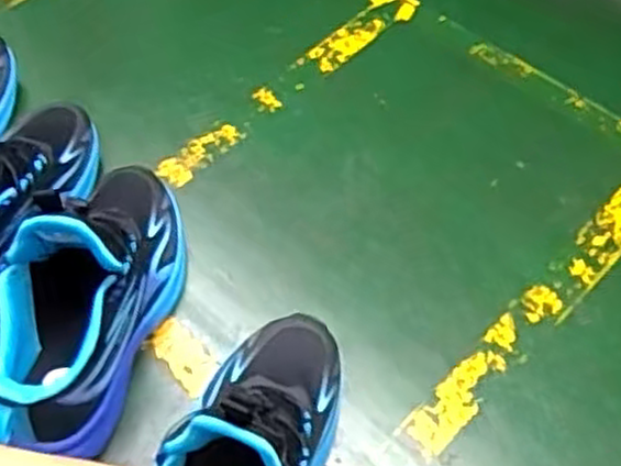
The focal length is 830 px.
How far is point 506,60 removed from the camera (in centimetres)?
80.2

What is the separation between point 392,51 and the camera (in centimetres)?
80.6

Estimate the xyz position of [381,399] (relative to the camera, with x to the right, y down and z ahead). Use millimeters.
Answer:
(50, 118, 612)

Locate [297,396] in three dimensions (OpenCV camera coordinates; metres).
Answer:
(-0.009, 0.105, 0.548)

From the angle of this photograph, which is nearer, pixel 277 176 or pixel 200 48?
pixel 277 176

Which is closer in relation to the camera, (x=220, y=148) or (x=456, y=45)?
(x=220, y=148)

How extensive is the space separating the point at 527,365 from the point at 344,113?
0.268 meters

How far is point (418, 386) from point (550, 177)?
228 millimetres

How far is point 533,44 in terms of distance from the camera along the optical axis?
0.899 m

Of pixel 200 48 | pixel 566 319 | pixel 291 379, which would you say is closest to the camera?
pixel 291 379

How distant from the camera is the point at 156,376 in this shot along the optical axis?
0.606m

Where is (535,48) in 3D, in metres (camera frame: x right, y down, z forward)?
(0.238, -0.196, 0.899)

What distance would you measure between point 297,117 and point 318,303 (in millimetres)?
192

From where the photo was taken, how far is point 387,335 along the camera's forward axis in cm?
63.8

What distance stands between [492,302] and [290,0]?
374 mm

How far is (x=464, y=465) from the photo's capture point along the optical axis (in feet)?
1.941

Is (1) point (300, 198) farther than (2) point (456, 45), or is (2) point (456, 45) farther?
(2) point (456, 45)

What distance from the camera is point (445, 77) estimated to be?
0.786 meters

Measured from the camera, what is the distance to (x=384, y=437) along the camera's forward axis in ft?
1.963

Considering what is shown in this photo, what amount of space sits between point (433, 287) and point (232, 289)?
156 mm

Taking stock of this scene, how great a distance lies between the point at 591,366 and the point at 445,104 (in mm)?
260

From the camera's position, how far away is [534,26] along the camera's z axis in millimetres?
897

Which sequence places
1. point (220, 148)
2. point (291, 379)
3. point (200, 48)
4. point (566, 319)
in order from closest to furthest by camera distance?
point (291, 379), point (566, 319), point (220, 148), point (200, 48)
